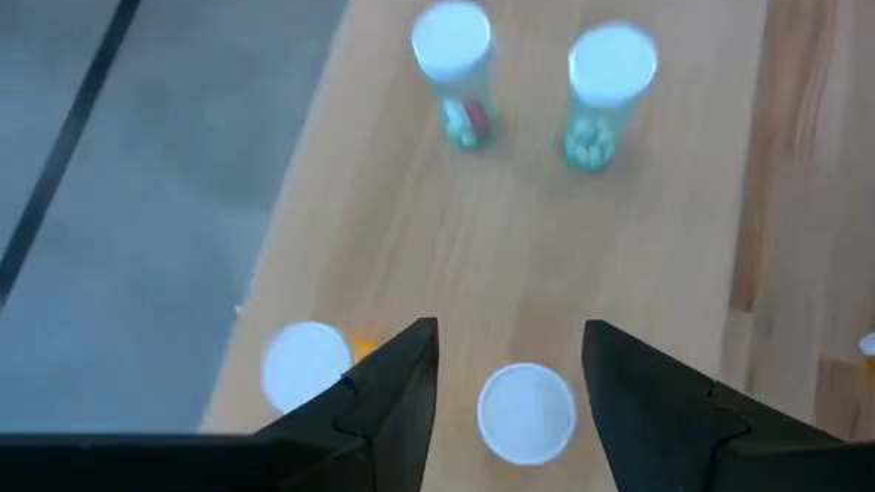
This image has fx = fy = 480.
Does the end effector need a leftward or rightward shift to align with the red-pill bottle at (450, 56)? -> Left.
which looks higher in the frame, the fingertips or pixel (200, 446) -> The fingertips.
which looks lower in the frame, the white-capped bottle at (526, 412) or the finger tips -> The white-capped bottle at (526, 412).
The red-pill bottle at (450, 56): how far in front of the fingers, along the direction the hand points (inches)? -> 2.8 in.
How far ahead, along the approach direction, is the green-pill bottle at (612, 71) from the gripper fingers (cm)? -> 6.3 cm.
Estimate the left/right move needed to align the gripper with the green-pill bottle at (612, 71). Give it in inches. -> Right 1.3 in.
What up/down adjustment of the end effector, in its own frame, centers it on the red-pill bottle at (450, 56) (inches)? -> Up 2.5 in.
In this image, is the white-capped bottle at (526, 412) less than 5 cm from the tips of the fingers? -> Yes.
